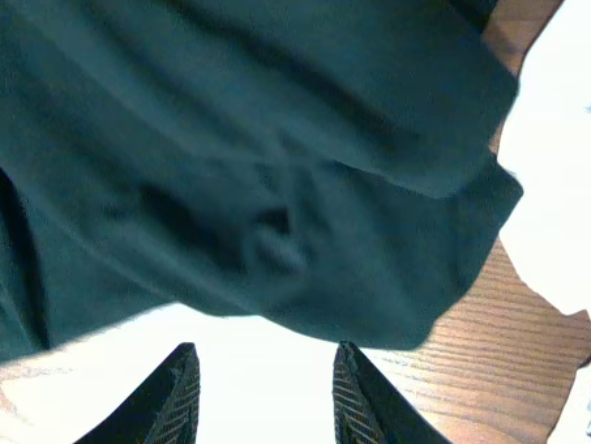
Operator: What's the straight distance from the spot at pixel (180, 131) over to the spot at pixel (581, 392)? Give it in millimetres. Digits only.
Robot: 277
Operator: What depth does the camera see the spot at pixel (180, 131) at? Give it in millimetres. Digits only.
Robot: 246
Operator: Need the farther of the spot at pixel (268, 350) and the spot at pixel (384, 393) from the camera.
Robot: spot at pixel (268, 350)
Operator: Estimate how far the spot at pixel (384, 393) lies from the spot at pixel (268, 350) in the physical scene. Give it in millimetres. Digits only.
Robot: 212
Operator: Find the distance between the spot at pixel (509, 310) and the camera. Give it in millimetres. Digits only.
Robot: 255
